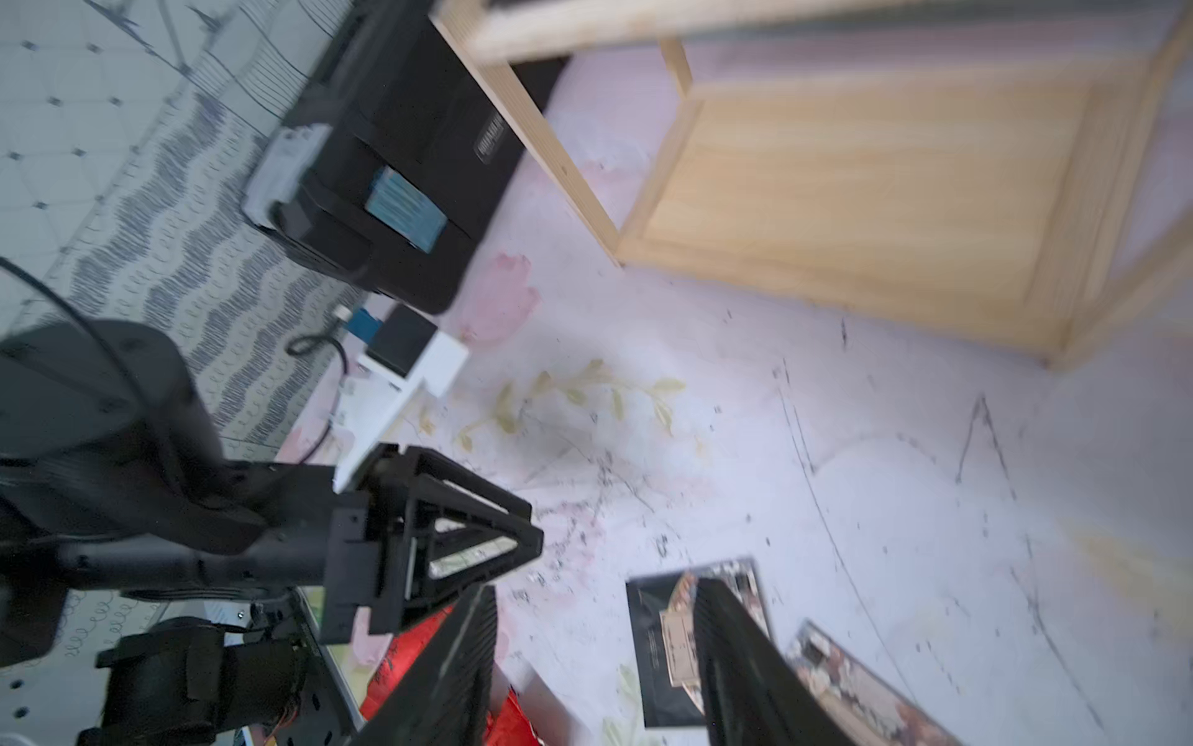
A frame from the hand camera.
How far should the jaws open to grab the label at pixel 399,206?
1.8 in

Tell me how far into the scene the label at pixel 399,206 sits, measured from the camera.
16.2 in

